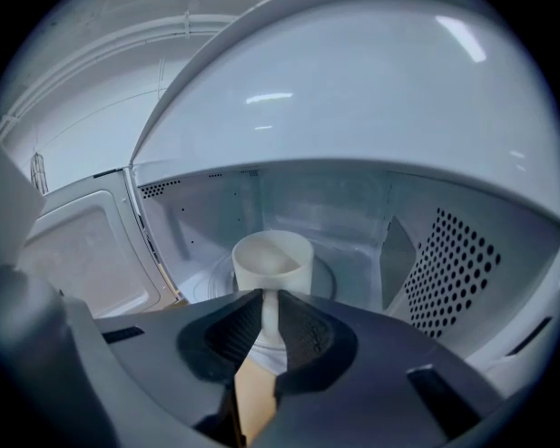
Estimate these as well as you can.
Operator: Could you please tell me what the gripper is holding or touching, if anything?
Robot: The gripper's fingers appear to be closed around the handle of a white cup.
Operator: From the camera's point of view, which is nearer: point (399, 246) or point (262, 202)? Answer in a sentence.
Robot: Point (399, 246) is nearer the lens.
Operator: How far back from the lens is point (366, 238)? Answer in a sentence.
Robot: It's about 26.4 cm away.
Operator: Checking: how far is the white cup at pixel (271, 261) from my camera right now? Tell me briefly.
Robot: 14.9 cm.
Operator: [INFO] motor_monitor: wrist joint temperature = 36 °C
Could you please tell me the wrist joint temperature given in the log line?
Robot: 36 °C
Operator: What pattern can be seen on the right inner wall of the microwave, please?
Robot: A grid of dark round holes
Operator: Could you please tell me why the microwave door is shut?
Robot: The microwave door is actually open, not shut.
